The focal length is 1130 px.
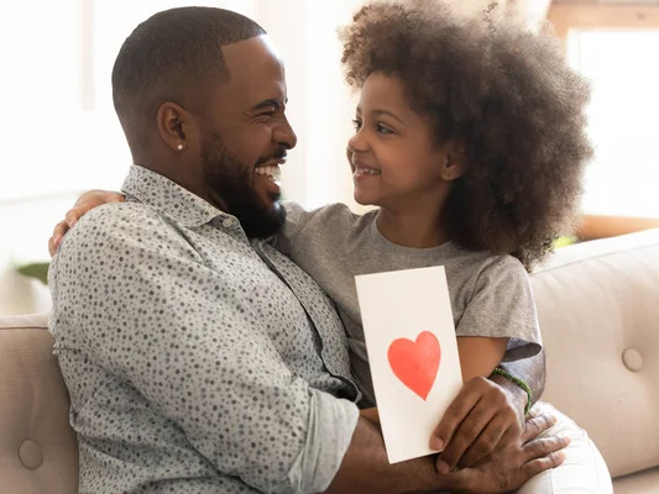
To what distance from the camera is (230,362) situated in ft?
4.52

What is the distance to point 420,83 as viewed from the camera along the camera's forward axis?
5.62ft

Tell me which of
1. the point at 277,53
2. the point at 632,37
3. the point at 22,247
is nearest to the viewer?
the point at 277,53

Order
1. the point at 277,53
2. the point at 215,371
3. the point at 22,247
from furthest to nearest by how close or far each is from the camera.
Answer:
the point at 22,247 → the point at 277,53 → the point at 215,371

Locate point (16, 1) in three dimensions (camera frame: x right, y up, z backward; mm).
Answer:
(-628, 492, -2261)

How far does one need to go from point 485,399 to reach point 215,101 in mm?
569

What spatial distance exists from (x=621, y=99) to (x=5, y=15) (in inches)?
76.7

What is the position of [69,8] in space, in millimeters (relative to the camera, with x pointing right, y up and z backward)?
(-560, 516, -2434)

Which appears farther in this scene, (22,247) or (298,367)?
(22,247)

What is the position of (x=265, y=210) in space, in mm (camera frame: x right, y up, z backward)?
(-97, 55, -1701)

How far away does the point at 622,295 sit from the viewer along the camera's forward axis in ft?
7.47

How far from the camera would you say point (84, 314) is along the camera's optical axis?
1.42 meters

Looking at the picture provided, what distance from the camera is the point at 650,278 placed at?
2.31 metres

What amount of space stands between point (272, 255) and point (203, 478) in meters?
0.42

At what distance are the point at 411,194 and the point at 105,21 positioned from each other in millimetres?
1075

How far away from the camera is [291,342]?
1.57 m

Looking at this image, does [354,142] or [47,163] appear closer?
[354,142]

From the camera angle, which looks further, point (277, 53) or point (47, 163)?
point (47, 163)

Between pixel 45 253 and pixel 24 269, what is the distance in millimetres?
132

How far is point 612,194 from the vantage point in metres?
3.49

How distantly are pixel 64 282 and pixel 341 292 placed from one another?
47cm

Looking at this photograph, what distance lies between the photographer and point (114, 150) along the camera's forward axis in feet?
8.53

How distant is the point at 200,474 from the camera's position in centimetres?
144
